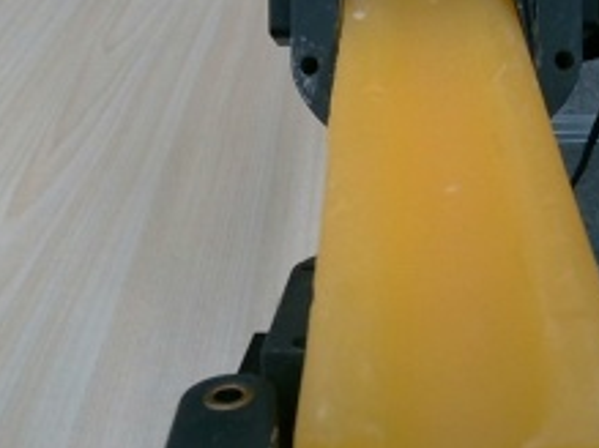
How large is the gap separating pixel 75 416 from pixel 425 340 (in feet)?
0.614

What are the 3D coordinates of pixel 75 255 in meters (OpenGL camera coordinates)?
(-0.097, -0.014, -0.276)

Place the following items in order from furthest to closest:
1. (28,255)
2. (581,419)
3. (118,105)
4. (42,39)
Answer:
(42,39), (118,105), (28,255), (581,419)

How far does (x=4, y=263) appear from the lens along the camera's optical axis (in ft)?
0.909

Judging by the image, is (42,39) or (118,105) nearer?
(118,105)

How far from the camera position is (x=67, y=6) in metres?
0.449

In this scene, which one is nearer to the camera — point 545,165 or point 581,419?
point 581,419

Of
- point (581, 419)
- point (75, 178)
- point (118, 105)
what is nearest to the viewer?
point (581, 419)

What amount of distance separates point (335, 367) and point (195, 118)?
0.950ft

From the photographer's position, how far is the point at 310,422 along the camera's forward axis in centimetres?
6.5

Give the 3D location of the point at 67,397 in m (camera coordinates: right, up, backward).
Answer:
(-0.083, -0.064, -0.226)

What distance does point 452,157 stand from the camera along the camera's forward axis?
0.085 m

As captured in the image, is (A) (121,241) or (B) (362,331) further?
(A) (121,241)

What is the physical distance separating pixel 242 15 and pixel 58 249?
22.2 centimetres

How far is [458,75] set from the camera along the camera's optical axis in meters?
0.096

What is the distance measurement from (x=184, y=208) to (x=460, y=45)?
208mm

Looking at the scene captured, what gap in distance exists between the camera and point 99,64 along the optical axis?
391mm

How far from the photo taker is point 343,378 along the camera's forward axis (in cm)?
6.6

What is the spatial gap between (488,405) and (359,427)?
14 millimetres

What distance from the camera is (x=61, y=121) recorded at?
35.0 centimetres

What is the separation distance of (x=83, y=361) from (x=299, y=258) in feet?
0.307

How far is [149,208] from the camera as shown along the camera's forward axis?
29.3 centimetres

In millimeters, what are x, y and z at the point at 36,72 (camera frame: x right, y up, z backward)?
(-156, 91, -389)
